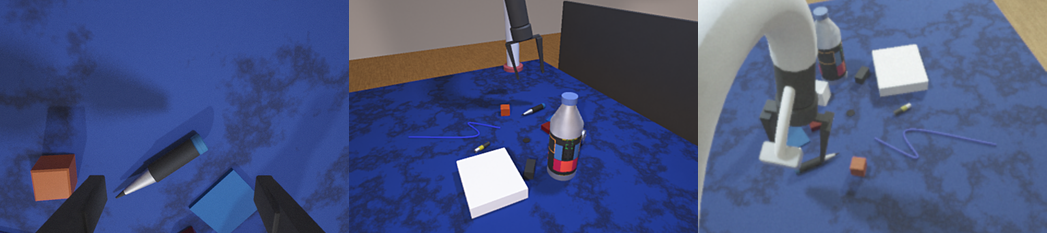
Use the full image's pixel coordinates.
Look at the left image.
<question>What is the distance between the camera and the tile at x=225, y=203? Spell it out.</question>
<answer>ten inches</answer>
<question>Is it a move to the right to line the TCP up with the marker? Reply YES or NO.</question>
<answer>NO</answer>
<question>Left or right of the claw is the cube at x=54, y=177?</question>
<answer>left</answer>
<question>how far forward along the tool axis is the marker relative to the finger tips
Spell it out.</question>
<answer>four inches</answer>
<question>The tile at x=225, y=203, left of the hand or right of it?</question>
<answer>right</answer>
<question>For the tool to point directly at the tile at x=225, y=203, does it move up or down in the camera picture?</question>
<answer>down</answer>
